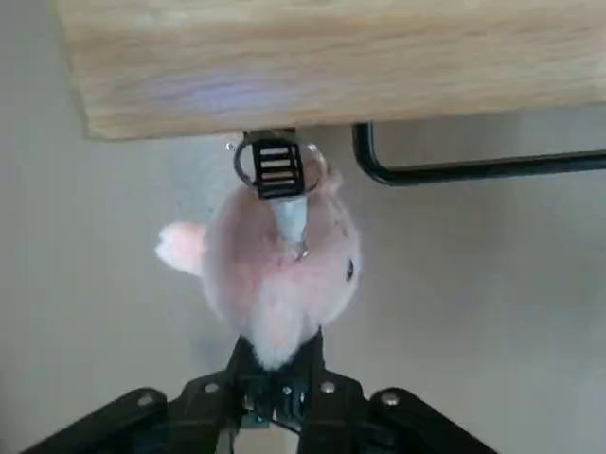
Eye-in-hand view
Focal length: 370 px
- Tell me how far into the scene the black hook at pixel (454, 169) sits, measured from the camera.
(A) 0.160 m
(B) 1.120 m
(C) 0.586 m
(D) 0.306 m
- A
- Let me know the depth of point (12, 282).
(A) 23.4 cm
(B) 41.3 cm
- B
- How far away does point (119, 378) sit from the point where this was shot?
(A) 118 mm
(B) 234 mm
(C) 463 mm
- C
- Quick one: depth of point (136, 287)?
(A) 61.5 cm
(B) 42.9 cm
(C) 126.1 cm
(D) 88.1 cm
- B
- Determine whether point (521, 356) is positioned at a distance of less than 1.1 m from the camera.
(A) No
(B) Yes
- B
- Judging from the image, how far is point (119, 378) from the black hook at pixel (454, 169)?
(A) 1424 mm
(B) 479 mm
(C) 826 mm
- B
